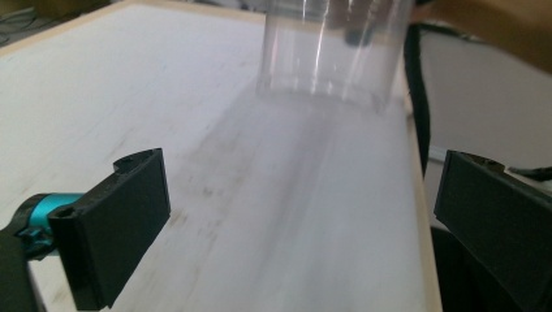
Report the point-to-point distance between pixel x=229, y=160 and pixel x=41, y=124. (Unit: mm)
About 187 millimetres apart.
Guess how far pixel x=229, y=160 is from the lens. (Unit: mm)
That's 249 millimetres.
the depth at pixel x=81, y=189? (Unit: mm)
It's roughly 214 millimetres from the lens.
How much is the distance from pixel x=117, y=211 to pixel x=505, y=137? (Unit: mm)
It comes to 1728 millimetres.
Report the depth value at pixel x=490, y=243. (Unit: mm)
I'd estimate 74 millimetres.
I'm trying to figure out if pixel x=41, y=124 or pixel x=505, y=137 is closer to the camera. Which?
Pixel x=41, y=124, by the look of it.
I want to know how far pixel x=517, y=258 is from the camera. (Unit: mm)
66 millimetres from the camera.
